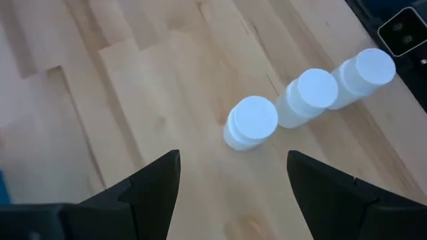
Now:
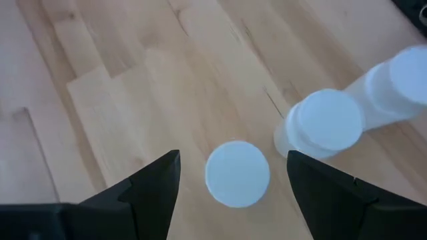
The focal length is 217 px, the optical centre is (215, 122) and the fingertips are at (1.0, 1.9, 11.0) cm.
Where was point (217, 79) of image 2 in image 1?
[228, 61]
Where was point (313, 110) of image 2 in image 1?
[307, 81]
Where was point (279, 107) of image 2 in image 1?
[276, 87]
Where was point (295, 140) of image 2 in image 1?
[293, 104]
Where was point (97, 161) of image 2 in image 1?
[126, 119]
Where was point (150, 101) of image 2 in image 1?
[173, 72]
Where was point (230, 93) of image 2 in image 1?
[239, 72]
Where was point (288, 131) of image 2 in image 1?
[288, 98]
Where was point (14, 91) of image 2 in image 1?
[48, 50]
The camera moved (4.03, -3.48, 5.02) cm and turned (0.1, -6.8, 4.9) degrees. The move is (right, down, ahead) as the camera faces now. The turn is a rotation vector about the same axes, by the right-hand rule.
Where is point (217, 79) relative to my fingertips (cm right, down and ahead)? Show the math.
Match in image 1: (228, 61)
Lens distortion: small
With the camera's turn undone = (228, 61) rotated by (-0.1, 6.8, -4.9) degrees = (249, 59)
Shift in x = 249 - 217 = 32 px
Pixels from centre = 249 - 215 = 34 px
Depth = (focal length * move right - pixels from centre * move ahead) / shift = (217 * 4.03 - 34 * 5.02) / 32 = (874.51 - 170.68) / 32 = 703.83 / 32 = 22.0 cm
Right of the camera = (x - centre x) * depth / focal length = (217 - 215) * 22.0 / 217 = 0.2 cm
Down from the camera = (y - centre y) * depth / focal length = (79 - 122) * 22.0 / 217 = -4.4 cm
Offset = (right, down, depth) - fingertips = (0.2, -4.4, 22.0) - (1.0, 1.9, 11.0) = (-0.8, -6.3, 11.0) cm
Between the fingers? no
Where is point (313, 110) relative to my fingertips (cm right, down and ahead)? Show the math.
Match in image 1: (307, 81)
Lens distortion: small
With the camera's turn undone = (307, 81) rotated by (-0.1, 6.8, -4.9) degrees = (335, 70)
Shift in y = 70 - 110 = -40 px
Pixels from centre = 70 - 122 = -52 px
Depth = (focal length * move down - pixels from centre * move ahead) / shift = (217 * (-3.48) - (-52) * 5.02) / (-40) = (-755.16 - (-261.04)) / (-40) = -494.12 / (-40) = 12.4 cm
Right of the camera = (x - centre x) * depth / focal length = (313 - 215) * 12.4 / 217 = 5.6 cm
Down from the camera = (y - centre y) * depth / focal length = (110 - 122) * 12.4 / 217 = -0.7 cm
Offset = (right, down, depth) - fingertips = (5.6, -0.7, 12.4) - (1.0, 1.9, 11.0) = (4.6, -2.6, 1.4) cm
Between the fingers? no
